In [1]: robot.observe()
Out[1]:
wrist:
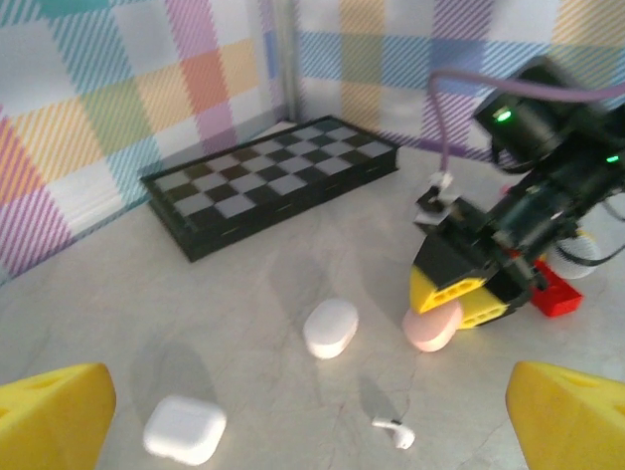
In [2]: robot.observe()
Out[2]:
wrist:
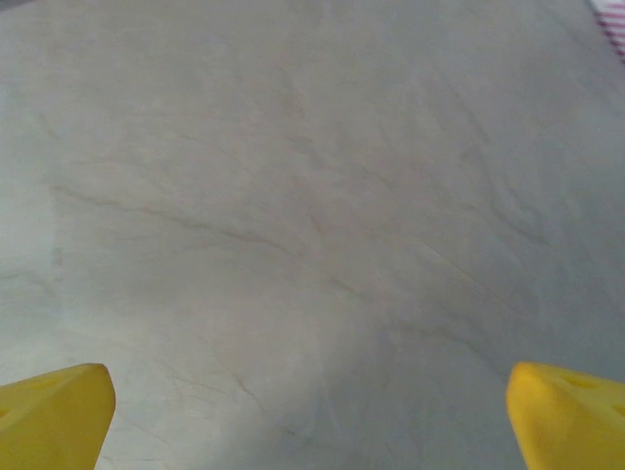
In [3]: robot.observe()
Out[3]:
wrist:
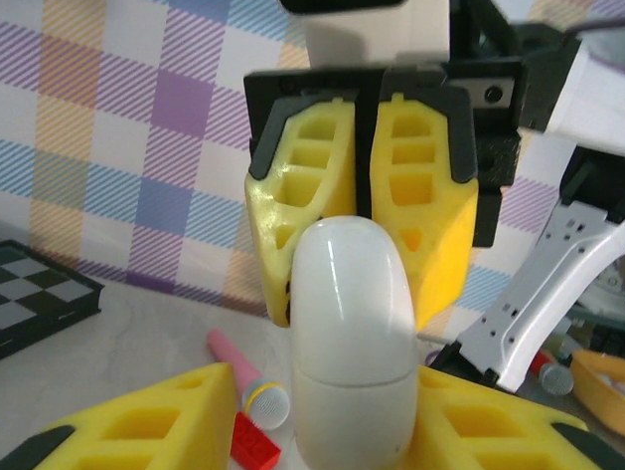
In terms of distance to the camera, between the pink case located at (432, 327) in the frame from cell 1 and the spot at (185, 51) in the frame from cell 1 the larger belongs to the spot at (185, 51) in the frame from cell 1.
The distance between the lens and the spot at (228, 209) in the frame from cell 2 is 228 mm.
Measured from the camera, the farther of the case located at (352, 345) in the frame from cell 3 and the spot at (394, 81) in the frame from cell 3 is the spot at (394, 81) in the frame from cell 3.
